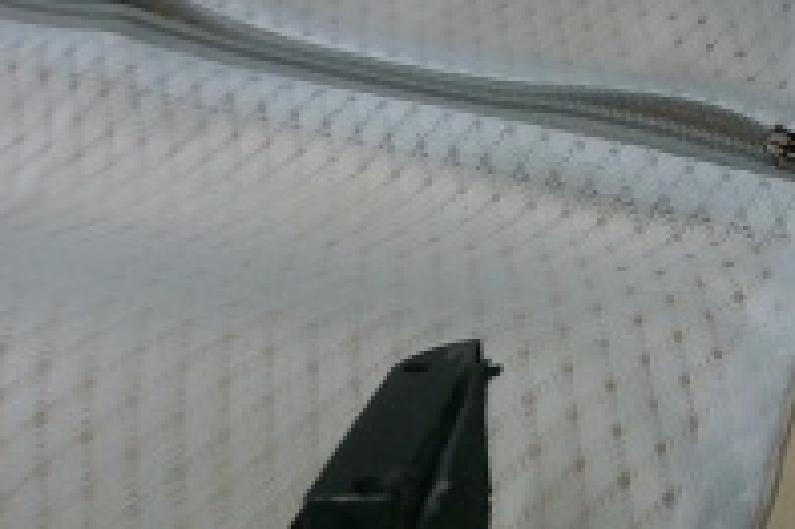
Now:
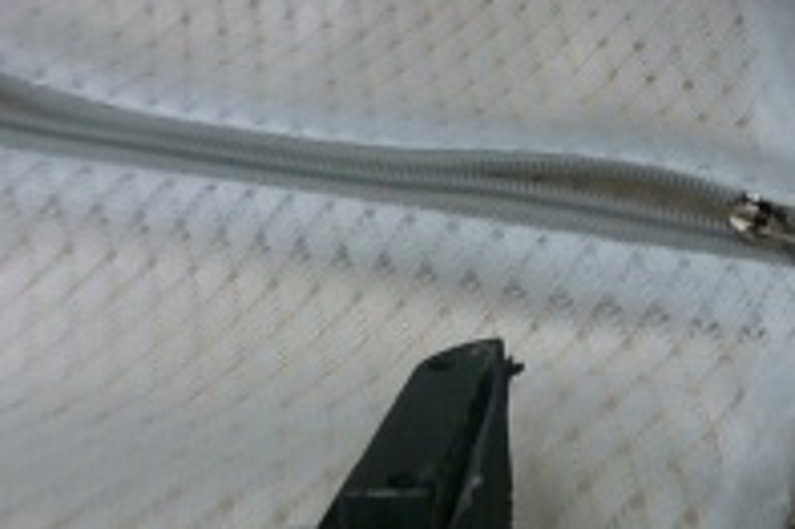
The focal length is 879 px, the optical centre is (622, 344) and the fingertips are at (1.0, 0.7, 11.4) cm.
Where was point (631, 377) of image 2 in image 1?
[677, 258]
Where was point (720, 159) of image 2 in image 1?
[761, 105]
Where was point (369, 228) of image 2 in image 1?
[476, 135]
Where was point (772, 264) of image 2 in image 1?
out of view
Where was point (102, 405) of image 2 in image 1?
[253, 252]
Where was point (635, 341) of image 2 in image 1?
[682, 235]
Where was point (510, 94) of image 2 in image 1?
[594, 51]
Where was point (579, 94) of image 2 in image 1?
[650, 56]
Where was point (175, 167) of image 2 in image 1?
[324, 81]
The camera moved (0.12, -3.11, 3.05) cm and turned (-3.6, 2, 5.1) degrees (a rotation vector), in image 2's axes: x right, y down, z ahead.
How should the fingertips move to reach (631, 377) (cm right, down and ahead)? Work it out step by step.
Match in image 1: (677, 258)
Lens distortion: small
Corrected for the turn = (677, 258) rotated by (3.6, -2, -5.1) degrees = (636, 199)
Disparity in y = 199 − 377 = -178 px
Pixels from centre = 199 − 344 = -145 px
Depth = (focal length × move down − pixels from centre × move ahead) / disparity = (879 × (-3.11) − (-145) × 3.05) / (-178) = (-2733.69 − (-442.25)) / (-178) = -2291.44 / (-178) = 12.9 cm
Right of the camera = (x − centre x) × depth / focal length = (631 − 622) × 12.9 / 879 = 0.1 cm
Down from the camera = (y − centre y) × depth / focal length = (377 − 344) × 12.9 / 879 = 0.5 cm
From the fingertips = (right, down, depth) − fingertips = (0.1, 0.5, 12.9) − (1.0, 0.7, 11.4) = (-0.9, -0.2, 1.5) cm
Would closing now pinch that exact spot? no
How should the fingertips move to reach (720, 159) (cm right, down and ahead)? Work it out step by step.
Match in image 1: (761, 105)
Lens distortion: small
Corrected for the turn = (761, 105) rotated by (3.6, -2, -5.1) degrees = (708, 36)
Disparity in y = 36 − 159 = -123 px
Pixels from centre = 36 − 344 = -308 px
Depth = (focal length × move down − pixels from centre × move ahead) / disparity = (879 × (-3.11) − (-308) × 3.05) / (-123) = (-2733.69 − (-939.4)) / (-123) = -1794.29 / (-123) = 14.6 cm
Right of the camera = (x − centre x) × depth / focal length = (720 − 622) × 14.6 / 879 = 1.6 cm
Down from the camera = (y − centre y) × depth / focal length = (159 − 344) × 14.6 / 879 = -3.1 cm
From the fingertips = (right, down, depth) − fingertips = (1.6, -3.1, 14.6) − (1.0, 0.7, 11.4) = (0.6, -3.8, 3.2) cm
Would closing now pinch that exact spot? no
